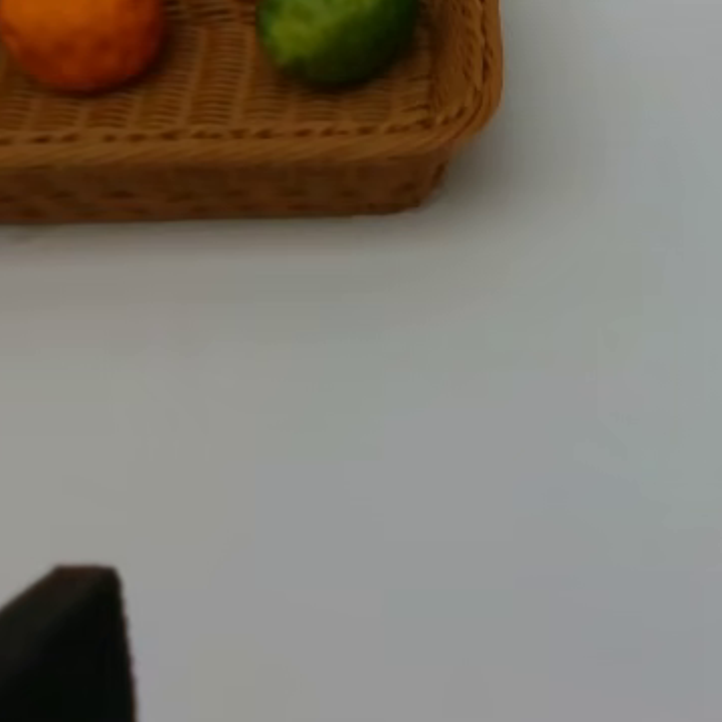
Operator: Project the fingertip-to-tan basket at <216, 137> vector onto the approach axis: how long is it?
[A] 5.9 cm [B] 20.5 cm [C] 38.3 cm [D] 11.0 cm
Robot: [C] 38.3 cm
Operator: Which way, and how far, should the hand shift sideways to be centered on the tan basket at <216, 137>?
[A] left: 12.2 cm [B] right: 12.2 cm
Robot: [A] left: 12.2 cm
